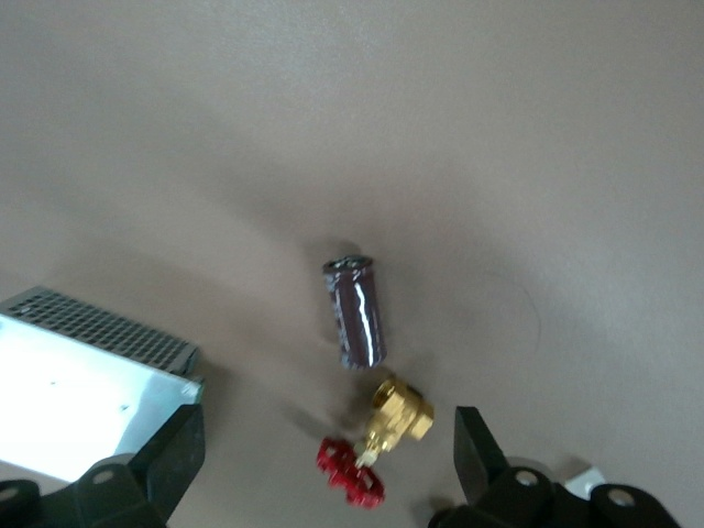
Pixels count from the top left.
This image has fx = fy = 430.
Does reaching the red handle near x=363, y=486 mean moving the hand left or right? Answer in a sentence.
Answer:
To center on the red handle near x=363, y=486, the arm must translate right.
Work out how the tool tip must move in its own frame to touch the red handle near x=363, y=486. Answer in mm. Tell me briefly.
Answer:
You'd move 15 millimeters right, 79 millimeters down and 88 millimeters forward.
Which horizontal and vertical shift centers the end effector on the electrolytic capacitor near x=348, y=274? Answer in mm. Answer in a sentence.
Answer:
The planar move that aligns the end effector with the electrolytic capacitor near x=348, y=274 is 6 millimeters right and 53 millimeters up.
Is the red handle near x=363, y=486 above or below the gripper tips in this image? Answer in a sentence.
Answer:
The red handle near x=363, y=486 appears below the gripper tips in the image.
